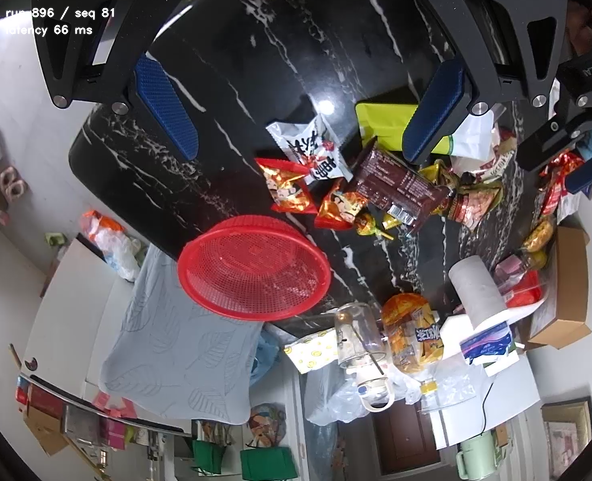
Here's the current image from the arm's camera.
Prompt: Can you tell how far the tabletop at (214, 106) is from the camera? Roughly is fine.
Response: 19 cm

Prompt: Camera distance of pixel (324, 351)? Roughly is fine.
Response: 50 cm

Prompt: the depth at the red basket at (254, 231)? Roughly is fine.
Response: 22 cm

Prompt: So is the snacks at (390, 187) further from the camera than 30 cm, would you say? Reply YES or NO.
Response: NO

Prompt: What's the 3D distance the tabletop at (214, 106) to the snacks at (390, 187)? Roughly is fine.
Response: 18 cm

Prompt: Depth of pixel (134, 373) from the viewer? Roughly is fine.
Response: 40 cm

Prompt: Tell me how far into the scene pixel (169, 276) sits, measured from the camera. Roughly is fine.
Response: 53 cm

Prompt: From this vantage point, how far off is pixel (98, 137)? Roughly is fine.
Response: 18 cm

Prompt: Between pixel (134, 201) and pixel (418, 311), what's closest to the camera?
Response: pixel (134, 201)

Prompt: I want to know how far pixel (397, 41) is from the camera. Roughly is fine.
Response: 15 cm

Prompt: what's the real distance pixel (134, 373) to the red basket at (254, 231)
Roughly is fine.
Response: 47 cm

